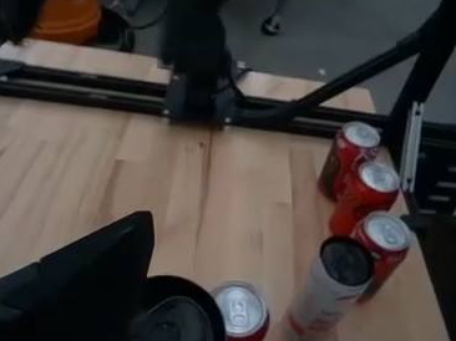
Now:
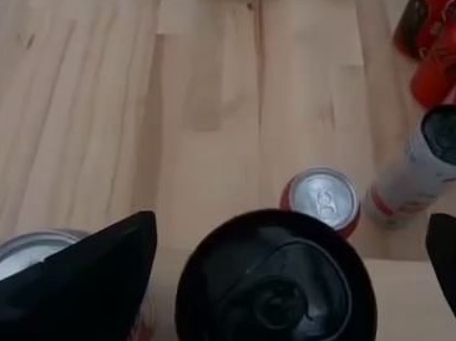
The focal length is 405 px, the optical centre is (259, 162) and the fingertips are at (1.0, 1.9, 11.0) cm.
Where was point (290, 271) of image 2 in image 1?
[174, 317]
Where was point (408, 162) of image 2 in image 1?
[312, 283]
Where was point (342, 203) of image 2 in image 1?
[252, 313]
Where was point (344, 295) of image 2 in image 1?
[206, 336]
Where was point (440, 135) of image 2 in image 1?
[335, 260]
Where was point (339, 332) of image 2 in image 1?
out of view
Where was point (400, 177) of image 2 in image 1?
[308, 297]
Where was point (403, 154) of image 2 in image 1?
[309, 277]
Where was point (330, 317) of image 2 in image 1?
out of view
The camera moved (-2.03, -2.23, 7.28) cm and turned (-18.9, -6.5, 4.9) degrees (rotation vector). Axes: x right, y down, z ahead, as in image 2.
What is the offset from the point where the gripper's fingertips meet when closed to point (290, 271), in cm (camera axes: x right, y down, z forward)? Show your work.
Match in image 1: (174, 317)
Lens distortion: small
Corrected for the turn = (174, 317) rotated by (18.9, 6.5, -4.9) degrees = (232, 179)
Shift in y = 179 − 271 = -92 px
Pixels from centre = 179 − 162 = 17 px
Depth = (focal length × move down − pixels from centre × move ahead) ÷ shift = (405 × (-2.23) − 17 × 7.28) ÷ (-92) = (-903.15 − 123.76) ÷ (-92) = -1026.91 ÷ (-92) = 11.2 cm
Right of the camera = (x − centre x) × depth ÷ focal length = (290 − 259) × 11.2 ÷ 405 = 0.9 cm
Down from the camera = (y − centre y) × depth ÷ focal length = (271 − 162) × 11.2 ÷ 405 = 3.0 cm
Offset = (right, down, depth) − fingertips = (0.9, 3.0, 11.2) − (1.0, 1.9, 11.0) = (-0.1, 1.1, 0.2) cm
Between the fingers? maybe
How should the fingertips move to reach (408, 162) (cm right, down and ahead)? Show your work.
Match in image 1: (312, 283)
Lens distortion: small
Corrected for the turn = (312, 283) rotated by (18.9, 6.5, -4.9) degrees = (361, 140)
Shift in x = 361 − 408 = -47 px
Pixels from centre = 361 − 259 = 102 px
Depth = (focal length × move right − pixels from centre × move ahead) ÷ shift = (405 × (-2.03) − 102 × 7.28) ÷ (-47) = (-822.15 − 742.56) ÷ (-47) = -1564.71 ÷ (-47) = 33.3 cm
Right of the camera = (x − centre x) × depth ÷ focal length = (408 − 259) × 33.3 ÷ 405 = 12.3 cm
Down from the camera = (y − centre y) × depth ÷ focal length = (162 − 162) × 33.3 ÷ 405 = 0.0 cm
Offset = (right, down, depth) − fingertips = (12.3, 0.0, 33.3) − (1.0, 1.9, 11.0) = (11.3, -1.9, 22.3) cm
Between the fingers? no
